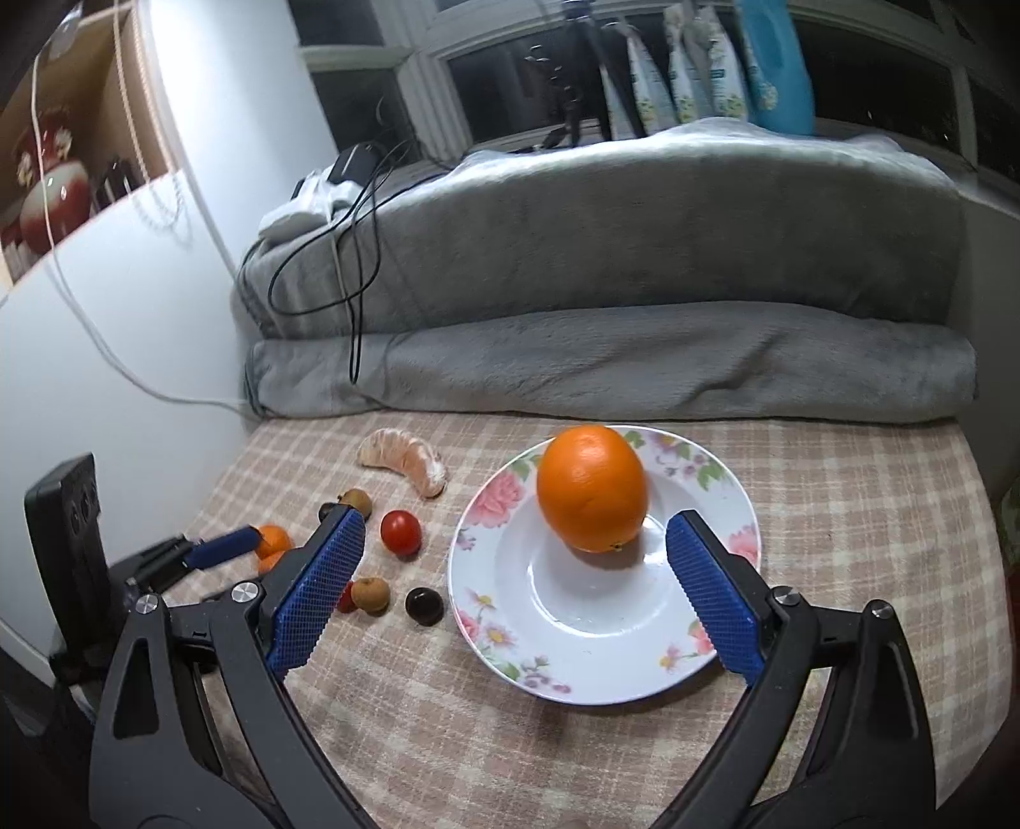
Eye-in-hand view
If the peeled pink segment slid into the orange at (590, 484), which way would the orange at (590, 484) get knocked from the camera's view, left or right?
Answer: right
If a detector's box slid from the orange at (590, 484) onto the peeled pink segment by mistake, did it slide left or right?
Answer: left
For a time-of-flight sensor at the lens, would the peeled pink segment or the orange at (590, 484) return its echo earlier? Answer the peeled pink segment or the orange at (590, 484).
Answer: the orange
